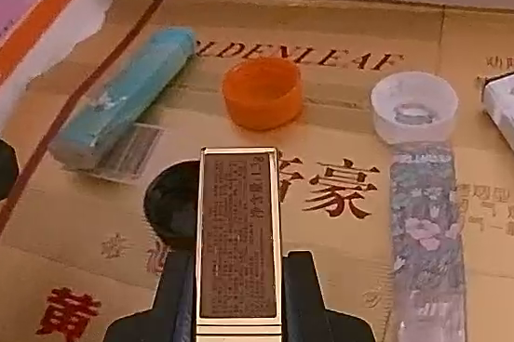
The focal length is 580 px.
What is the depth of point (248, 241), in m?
0.118
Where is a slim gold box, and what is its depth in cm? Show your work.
Pixel: (240, 257)
Opposite edges: (196, 283), (281, 283)
Apparent size = 281 − 196 = 85 px
Real size ≈ 1.7 cm
Depth = focal length × real size ÷ apparent size = 580 × 1.7 ÷ 85 = 11.6 cm
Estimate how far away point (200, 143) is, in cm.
21.7
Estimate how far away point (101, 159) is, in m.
0.220
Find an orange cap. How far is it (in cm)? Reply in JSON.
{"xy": [261, 94], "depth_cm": 21.9}
